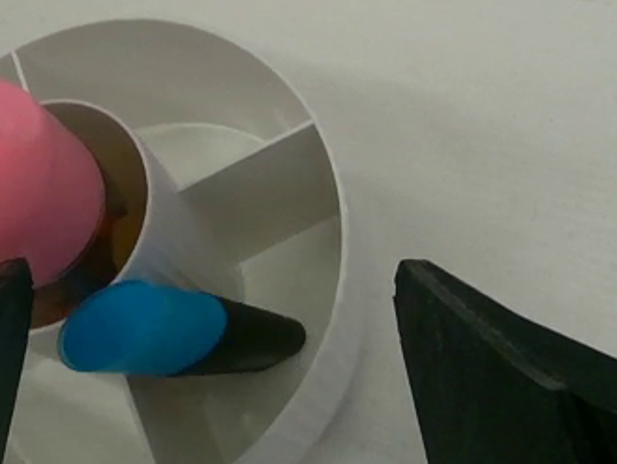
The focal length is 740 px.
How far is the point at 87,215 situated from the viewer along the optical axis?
158 mm

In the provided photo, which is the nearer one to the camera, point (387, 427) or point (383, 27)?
point (387, 427)

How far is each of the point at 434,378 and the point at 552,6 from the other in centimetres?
22.5

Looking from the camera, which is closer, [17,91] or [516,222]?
[17,91]

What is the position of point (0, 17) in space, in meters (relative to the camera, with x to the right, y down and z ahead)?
(-0.155, -0.107, 0.349)

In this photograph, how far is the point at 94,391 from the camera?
0.919ft

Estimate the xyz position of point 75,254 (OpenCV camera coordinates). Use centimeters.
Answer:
(-5.1, 0.5, 16.0)

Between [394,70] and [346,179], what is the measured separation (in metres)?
0.05

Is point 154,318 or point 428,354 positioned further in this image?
point 154,318

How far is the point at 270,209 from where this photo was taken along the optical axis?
9.42 inches

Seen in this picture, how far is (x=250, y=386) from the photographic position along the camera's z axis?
0.26 metres

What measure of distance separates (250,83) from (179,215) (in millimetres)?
58

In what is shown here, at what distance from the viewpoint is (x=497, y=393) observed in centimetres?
10.2

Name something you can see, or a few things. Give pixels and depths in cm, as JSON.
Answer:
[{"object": "white round divided holder", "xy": [312, 185], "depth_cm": 23.5}, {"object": "blue-capped black marker", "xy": [165, 333], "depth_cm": 16.9}]

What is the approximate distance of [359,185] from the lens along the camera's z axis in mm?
292

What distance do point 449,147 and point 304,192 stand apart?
3.14 inches

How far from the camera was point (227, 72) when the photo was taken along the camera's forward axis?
228 millimetres

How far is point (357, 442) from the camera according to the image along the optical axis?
0.858 ft
